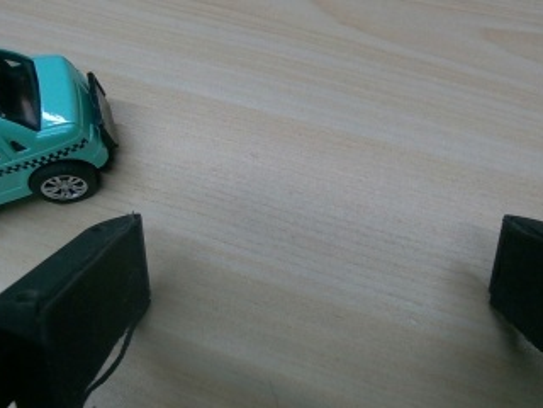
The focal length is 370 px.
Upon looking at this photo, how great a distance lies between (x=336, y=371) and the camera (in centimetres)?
9.1

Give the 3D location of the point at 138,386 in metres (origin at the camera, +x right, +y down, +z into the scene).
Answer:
(-0.032, 0.045, 0.090)

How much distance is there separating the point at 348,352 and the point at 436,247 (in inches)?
1.57

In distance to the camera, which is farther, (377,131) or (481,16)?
(481,16)

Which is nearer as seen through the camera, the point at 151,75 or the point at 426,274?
the point at 426,274

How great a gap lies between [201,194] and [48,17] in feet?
0.368

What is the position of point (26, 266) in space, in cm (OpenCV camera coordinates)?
(-6.9, 1.8, 10.6)

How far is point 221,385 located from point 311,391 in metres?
0.022

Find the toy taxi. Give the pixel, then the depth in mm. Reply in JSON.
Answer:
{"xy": [5, 145], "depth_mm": 94}

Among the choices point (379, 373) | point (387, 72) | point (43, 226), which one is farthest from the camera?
point (387, 72)

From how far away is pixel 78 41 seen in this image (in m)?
0.150

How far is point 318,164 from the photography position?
0.119 metres

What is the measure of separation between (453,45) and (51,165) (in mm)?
149

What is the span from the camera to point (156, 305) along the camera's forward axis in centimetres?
10.0

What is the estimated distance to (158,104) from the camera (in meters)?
0.133

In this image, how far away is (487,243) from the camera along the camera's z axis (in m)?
0.105

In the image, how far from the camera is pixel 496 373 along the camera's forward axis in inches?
3.51

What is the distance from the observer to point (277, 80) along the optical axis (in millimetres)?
136
